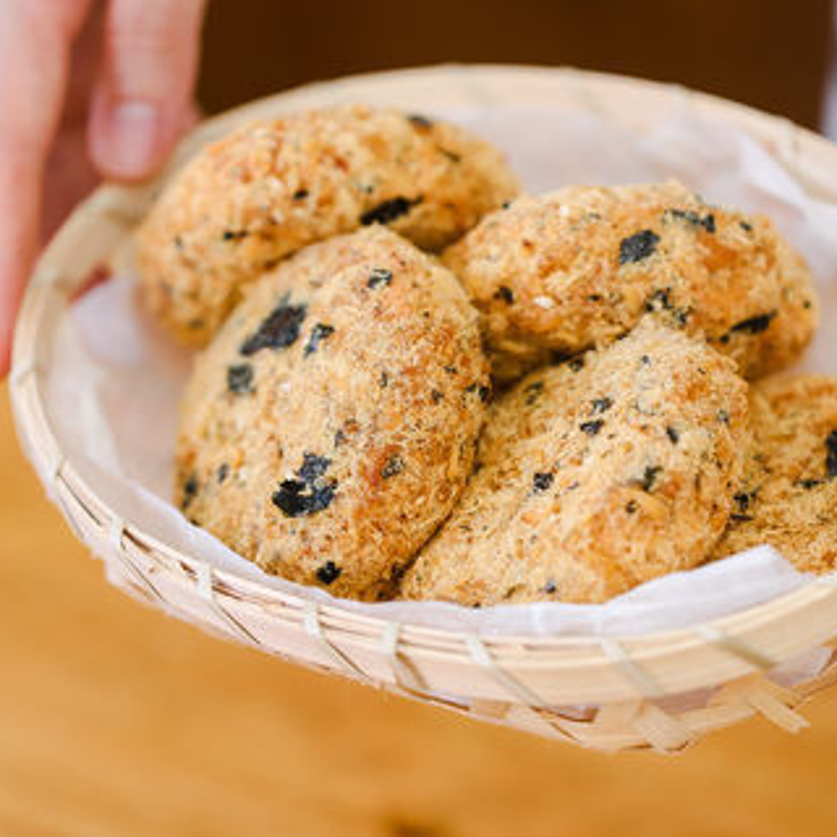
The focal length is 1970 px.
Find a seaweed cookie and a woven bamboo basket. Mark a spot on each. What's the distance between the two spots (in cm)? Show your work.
Seaweed cookie: pixel (307, 202), depth: about 51.3 cm
Woven bamboo basket: pixel (466, 663), depth: about 41.8 cm
Offset in the image plane: about 11.5 cm
Depth offset = 51.3 - 41.8 = 9.5 cm
Straight-line distance = sqrt(offset in the image plane^2 + depth offset^2) = sqrt(11.5^2 + 9.5^2) = 14.9 cm
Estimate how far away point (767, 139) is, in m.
0.562
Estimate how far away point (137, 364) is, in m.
0.571
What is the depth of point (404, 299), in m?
0.480
